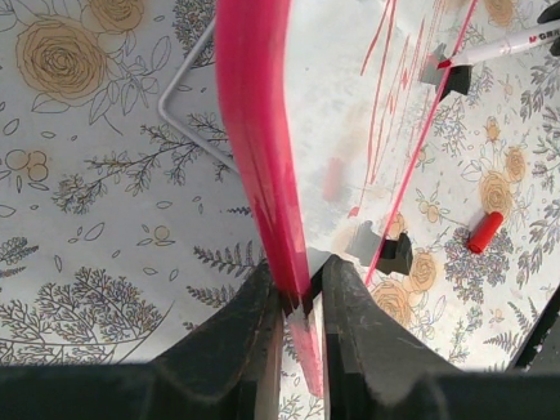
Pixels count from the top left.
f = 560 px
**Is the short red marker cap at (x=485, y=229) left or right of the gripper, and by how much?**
5.1 in to the right

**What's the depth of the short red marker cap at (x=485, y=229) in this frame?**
16.5 in

